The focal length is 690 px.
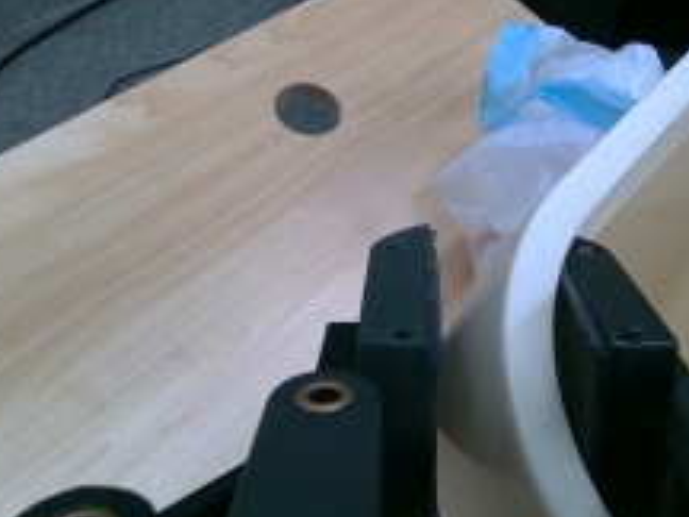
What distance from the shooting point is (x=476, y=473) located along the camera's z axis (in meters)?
0.087

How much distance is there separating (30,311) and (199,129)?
16.2cm

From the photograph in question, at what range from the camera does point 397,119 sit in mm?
527

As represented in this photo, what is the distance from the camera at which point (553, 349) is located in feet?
0.285

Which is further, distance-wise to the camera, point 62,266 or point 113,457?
point 62,266

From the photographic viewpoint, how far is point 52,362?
0.398 m

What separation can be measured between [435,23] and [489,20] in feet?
0.178

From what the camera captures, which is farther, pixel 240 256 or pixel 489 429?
pixel 240 256

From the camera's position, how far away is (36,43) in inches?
52.43

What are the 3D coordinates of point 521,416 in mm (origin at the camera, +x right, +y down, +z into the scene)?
(20, 18, 77)

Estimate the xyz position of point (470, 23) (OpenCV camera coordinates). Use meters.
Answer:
(0.111, -0.205, 0.595)

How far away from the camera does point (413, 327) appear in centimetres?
8.0

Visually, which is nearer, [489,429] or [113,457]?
[489,429]

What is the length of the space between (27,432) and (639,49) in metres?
0.392

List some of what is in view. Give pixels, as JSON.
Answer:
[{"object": "ring", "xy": [642, 135]}]

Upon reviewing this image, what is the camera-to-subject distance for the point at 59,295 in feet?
1.368

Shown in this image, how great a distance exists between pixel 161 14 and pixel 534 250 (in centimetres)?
146.7

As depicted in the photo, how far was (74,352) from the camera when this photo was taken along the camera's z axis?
402 millimetres
